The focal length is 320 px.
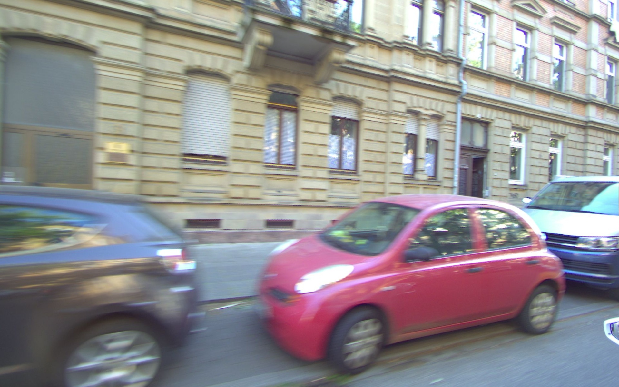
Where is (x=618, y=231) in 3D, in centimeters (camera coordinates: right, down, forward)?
(459, 51, 476)

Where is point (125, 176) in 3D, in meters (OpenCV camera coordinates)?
(-3.91, -0.39, 6.65)

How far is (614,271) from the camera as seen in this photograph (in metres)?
4.67

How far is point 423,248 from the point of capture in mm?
3977

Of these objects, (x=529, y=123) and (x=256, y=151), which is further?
(x=529, y=123)

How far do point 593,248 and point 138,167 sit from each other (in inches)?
331

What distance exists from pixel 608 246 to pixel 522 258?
8.01 feet

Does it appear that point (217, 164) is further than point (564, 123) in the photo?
No

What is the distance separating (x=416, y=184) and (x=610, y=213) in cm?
524

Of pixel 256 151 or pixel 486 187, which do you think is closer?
pixel 256 151

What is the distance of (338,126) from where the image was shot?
9.30 metres

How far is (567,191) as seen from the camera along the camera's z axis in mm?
6754

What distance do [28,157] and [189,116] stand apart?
3121 mm

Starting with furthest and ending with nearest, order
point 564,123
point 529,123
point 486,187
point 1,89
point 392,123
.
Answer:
point 564,123 > point 529,123 > point 486,187 > point 392,123 > point 1,89

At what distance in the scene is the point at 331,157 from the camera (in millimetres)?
9292

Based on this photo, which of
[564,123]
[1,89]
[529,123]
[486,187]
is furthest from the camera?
[564,123]

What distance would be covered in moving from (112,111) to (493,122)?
39.2ft

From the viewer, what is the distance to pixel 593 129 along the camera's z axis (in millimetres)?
14102

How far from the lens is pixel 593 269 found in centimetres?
464

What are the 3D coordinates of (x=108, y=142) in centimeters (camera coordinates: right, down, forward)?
(-417, -105, 652)

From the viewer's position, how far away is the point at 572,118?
1338 centimetres

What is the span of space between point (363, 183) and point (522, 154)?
7.67m

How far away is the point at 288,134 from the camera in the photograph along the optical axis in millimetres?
8666
